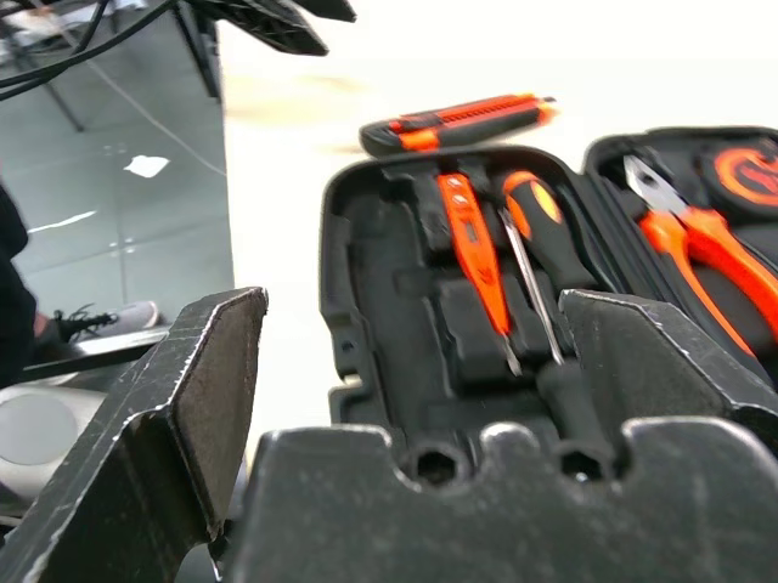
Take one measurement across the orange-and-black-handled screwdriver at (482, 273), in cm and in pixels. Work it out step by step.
True size: about 1.6 cm
Edges: (468, 278), (499, 268)
Size in pixels = sqrt((499 - 468)^2 + (278 - 268)^2) = 33 px
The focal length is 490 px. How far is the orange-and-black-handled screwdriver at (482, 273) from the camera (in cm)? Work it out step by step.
Depth = focal length * true size / size in pixels = 490 * 1.6 / 33 = 23.8 cm
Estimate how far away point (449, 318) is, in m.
0.214
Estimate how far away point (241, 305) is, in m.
0.088
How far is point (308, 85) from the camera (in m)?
0.373
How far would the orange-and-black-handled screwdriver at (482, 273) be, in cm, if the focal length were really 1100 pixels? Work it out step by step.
Depth = focal length * true size / size in pixels = 1100 * 1.6 / 33 = 53.3 cm
